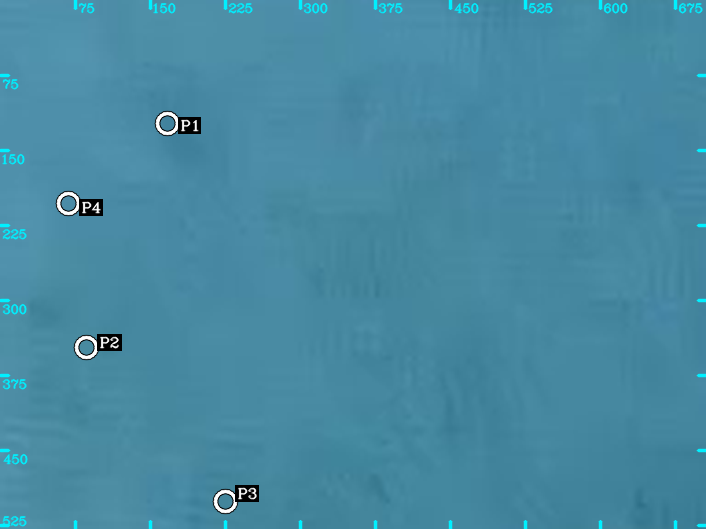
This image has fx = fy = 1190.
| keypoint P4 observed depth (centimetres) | 18 |
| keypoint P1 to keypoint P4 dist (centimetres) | 2 |
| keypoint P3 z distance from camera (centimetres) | 16 |
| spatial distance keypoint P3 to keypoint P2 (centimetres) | 3 |
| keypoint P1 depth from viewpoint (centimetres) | 18 |
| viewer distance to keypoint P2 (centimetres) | 18 |
